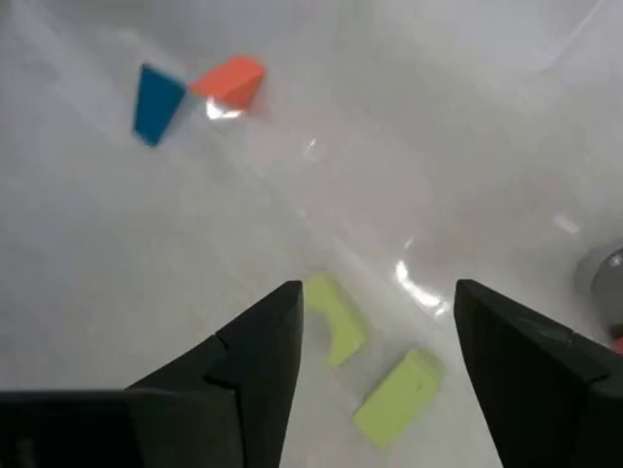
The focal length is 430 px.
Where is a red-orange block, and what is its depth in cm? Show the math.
Location: (229, 83)
Edge pixels: (211, 70), (256, 90)
Size in the image = √((256 − 211)² + (90 − 70)²) = 49 px
Real size ≈ 3.6 cm
Depth = focal length × real size ÷ size in the image = 430 × 3.6 ÷ 49 = 31.6 cm
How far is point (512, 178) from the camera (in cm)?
28.8
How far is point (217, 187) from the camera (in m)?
0.354
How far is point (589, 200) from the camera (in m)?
0.274
